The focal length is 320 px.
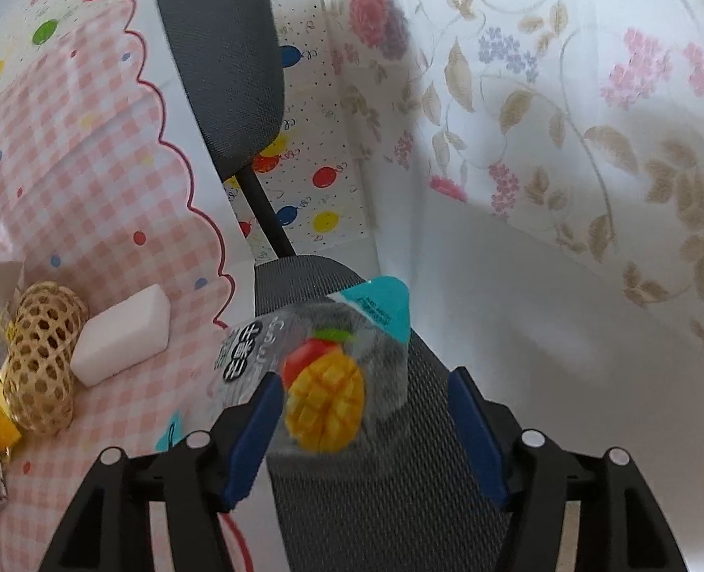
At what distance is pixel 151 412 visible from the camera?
169 mm

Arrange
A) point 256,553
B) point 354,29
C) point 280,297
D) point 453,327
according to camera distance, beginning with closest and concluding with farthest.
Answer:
1. point 256,553
2. point 280,297
3. point 354,29
4. point 453,327

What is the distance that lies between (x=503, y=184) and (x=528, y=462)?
0.318m

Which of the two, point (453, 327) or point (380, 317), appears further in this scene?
point (453, 327)

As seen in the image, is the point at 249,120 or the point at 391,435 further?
the point at 249,120

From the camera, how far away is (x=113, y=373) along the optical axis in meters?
0.207

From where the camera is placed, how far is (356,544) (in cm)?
9.1

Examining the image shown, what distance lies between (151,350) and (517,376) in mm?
480

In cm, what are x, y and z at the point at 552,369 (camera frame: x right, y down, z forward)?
(26.5, 10.8, 35.1)

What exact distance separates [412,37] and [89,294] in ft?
1.578

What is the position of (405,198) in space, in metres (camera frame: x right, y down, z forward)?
(0.089, -0.145, 0.513)

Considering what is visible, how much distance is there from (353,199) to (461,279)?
0.283 metres

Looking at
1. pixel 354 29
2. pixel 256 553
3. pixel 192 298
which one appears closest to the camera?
pixel 256 553

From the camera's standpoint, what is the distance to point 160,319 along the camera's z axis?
0.224 metres

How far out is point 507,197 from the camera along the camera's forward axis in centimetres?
31.4

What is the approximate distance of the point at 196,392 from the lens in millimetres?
174

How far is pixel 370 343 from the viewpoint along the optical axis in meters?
0.133

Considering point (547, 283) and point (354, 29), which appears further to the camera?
point (354, 29)

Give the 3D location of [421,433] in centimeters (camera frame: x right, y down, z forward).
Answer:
(2.9, 6.2, 12.2)

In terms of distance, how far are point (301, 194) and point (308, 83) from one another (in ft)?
0.715

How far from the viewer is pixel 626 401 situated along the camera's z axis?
0.239 m

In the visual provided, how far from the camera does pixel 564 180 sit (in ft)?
0.772

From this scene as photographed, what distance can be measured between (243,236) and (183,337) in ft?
0.353
